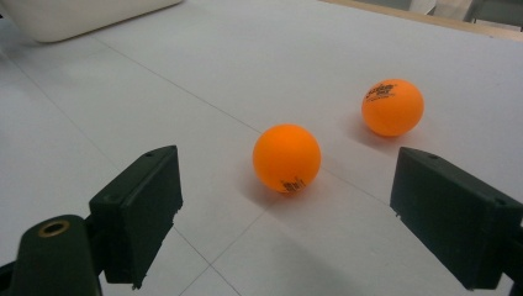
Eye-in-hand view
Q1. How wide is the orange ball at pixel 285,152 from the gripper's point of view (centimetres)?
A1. 3.8 cm

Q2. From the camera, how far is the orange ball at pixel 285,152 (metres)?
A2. 0.144 m

